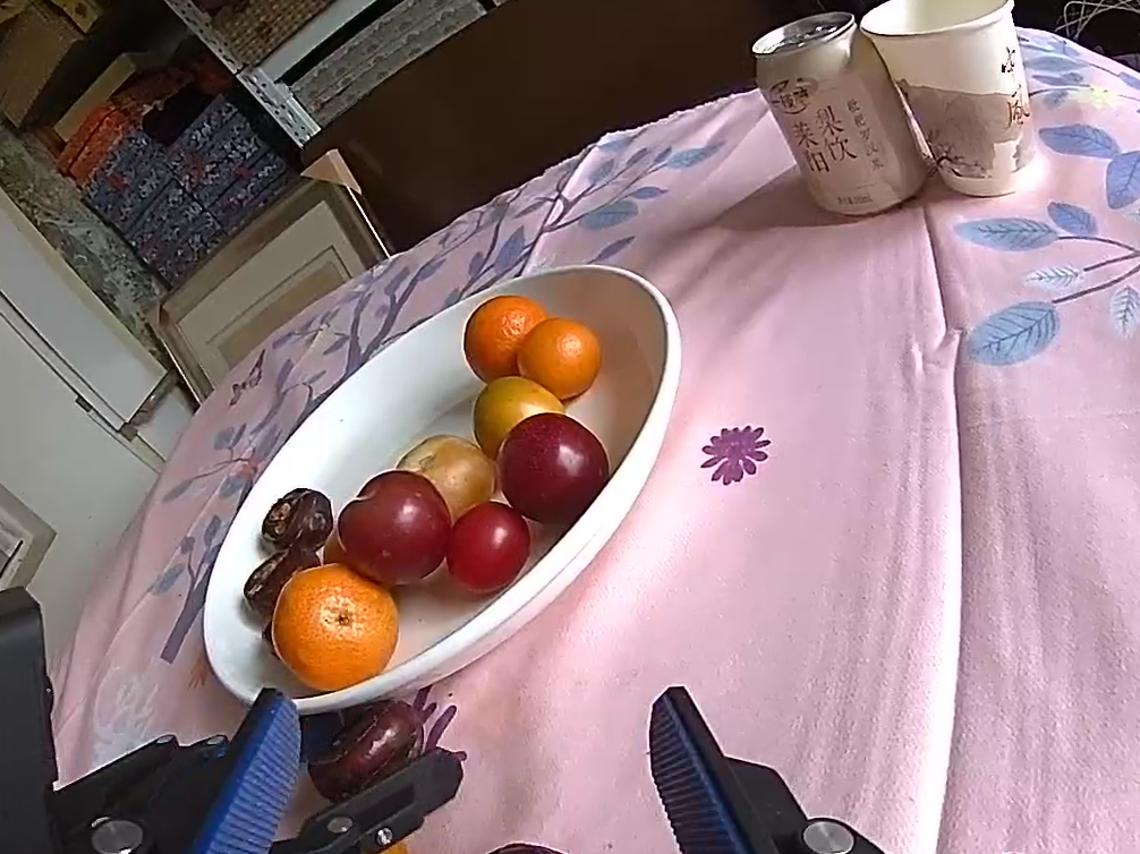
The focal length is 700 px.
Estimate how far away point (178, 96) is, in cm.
131.6
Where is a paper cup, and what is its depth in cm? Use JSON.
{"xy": [947, 45], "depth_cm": 17.2}
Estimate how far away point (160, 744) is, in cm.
23.8
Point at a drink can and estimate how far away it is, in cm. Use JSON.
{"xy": [822, 76], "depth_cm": 22.5}
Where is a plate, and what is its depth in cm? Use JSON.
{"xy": [418, 387], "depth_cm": 39.7}
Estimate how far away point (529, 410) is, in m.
0.270
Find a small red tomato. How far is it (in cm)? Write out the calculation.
Location: (487, 546)
Edges: (455, 580), (520, 515)
Apparent size = √((520 − 455)² + (580 − 515)²) = 92 px
Real size ≈ 3.2 cm
Depth = focal length × real size ÷ apparent size = 700 × 3.2 ÷ 92 = 24.3 cm
